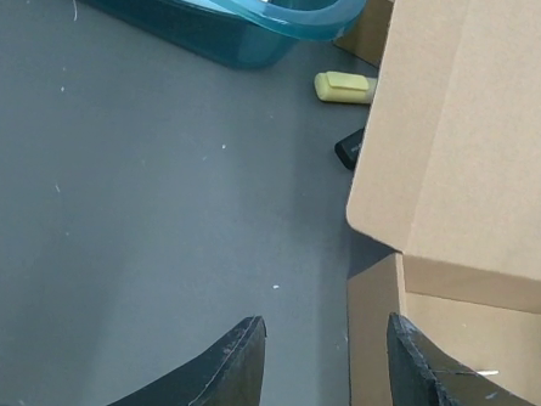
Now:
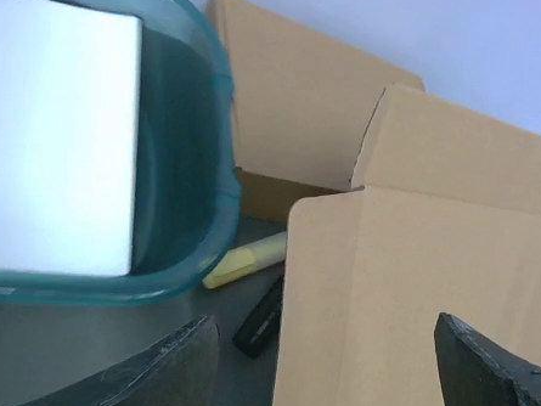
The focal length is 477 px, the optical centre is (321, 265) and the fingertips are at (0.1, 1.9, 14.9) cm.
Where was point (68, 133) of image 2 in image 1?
out of view
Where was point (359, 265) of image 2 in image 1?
[465, 36]
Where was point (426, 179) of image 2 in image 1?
out of view
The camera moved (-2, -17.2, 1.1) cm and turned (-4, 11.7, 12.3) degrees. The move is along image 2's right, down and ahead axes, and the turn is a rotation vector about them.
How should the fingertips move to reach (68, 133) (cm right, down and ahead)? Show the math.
Same point in image 1: out of view, so can't triangulate
Estimated depth ~ 30.1 cm
Right of the camera ~ -16.1 cm
Down from the camera ~ -8.5 cm
Offset = (right, down, depth) - fingertips = (-16.1, -8.5, 30.1) - (0.1, 1.9, 14.9) = (-16.2, -10.4, 15.2) cm
If I closed now, would that point be between the fingertips? no
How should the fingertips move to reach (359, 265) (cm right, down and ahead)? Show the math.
Same point in image 1: (465, 36)
Lens distortion: small
Corrected for the turn = (465, 36) rotated by (4, -11.7, -12.3) degrees = (312, -14)
Shift in y = -14 - 265 = -279 px
Pixels from centre = -14 - 265 = -279 px
Depth = (focal length * move down - pixels from centre * move ahead) / shift = (477 * (-17.2) - (-279) * 1.1) / (-279) = (-8204.4 - (-306.9)) / (-279) = -7897.5 / (-279) = 28.3 cm
Right of the camera = (x - centre x) * depth / focal length = (359 - 321) * 28.3 / 477 = 2.3 cm
Down from the camera = (y - centre y) * depth / focal length = (265 - 265) * 28.3 / 477 = 0.0 cm
Offset = (right, down, depth) - fingertips = (2.3, 0.0, 28.3) - (0.1, 1.9, 14.9) = (2.2, -1.9, 13.4) cm
If I closed now, would that point be between the fingertips? no
